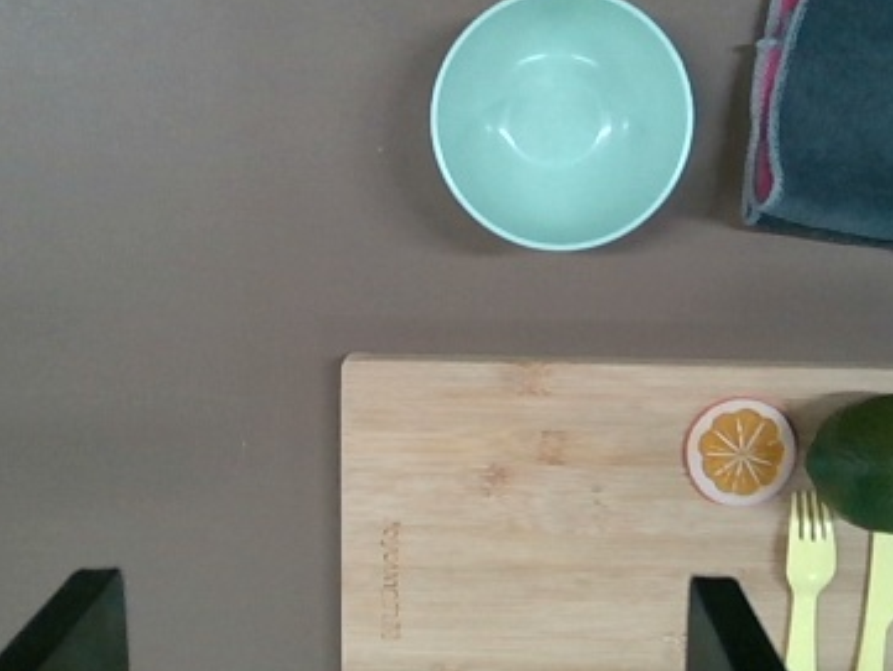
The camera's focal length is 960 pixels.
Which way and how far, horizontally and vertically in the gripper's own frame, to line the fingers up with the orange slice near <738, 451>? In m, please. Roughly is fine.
Right 0.15 metres and down 0.08 metres.

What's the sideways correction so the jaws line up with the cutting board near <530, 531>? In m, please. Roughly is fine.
Right 0.04 metres.

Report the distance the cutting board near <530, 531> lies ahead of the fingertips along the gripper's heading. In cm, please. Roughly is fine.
33 centimetres.

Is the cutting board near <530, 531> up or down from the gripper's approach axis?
Down.

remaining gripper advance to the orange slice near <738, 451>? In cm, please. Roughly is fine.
32 centimetres.

